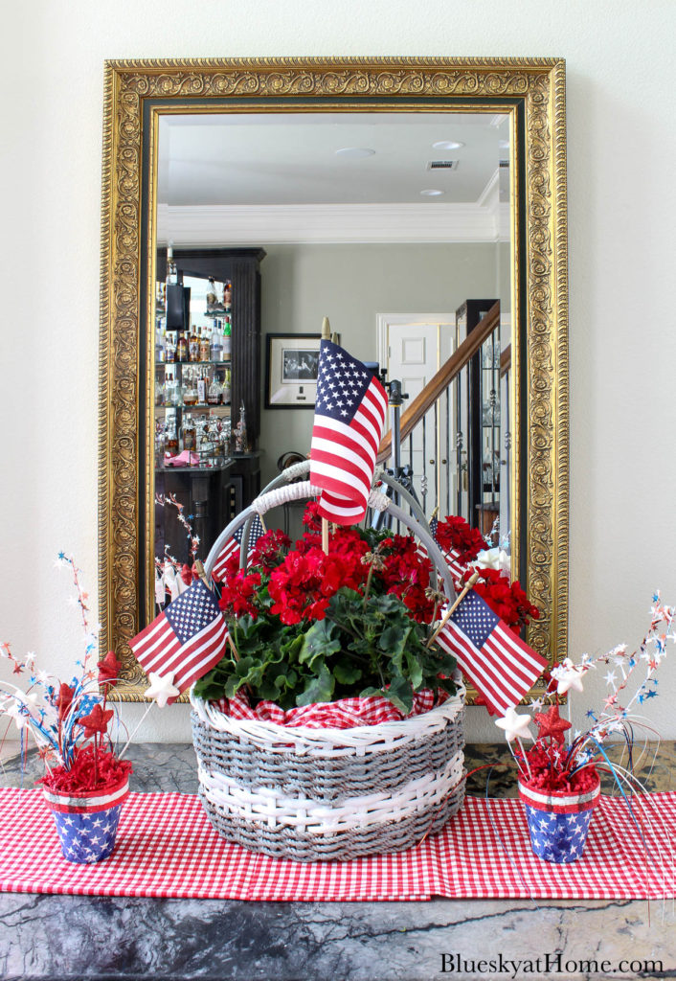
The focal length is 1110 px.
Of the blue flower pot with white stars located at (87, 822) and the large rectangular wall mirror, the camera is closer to the blue flower pot with white stars.
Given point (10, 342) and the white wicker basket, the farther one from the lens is point (10, 342).
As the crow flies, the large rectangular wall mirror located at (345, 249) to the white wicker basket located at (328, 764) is 0.77 metres.
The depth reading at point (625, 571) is 1.71 metres.
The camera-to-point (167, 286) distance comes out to 1.67 metres.
